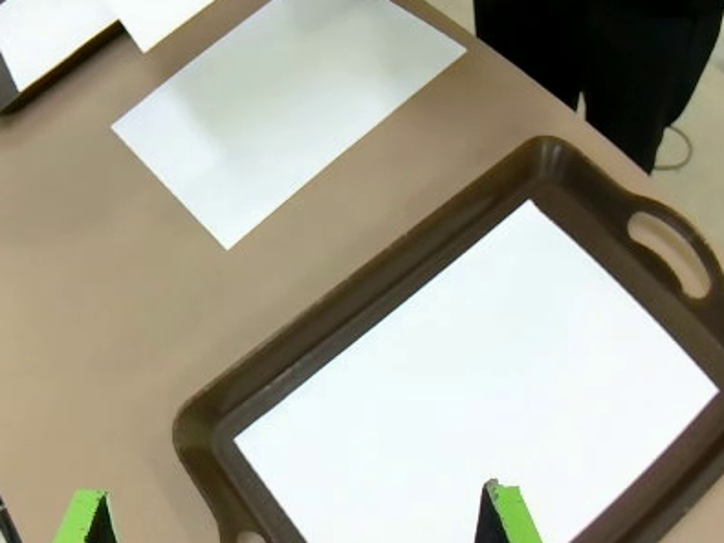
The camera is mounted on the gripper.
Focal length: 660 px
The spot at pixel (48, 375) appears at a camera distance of 20.8 inches.
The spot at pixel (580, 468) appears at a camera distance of 17.1 inches.
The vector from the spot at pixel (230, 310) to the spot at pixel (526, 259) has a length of 9.4 inches.
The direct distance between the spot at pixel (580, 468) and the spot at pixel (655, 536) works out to 2.9 inches.
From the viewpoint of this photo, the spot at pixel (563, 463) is 17.2 inches away.
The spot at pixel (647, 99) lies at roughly 32.1 inches from the camera.
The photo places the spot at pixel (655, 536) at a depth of 15.3 inches.
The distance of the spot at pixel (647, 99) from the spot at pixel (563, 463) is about 22.7 inches.
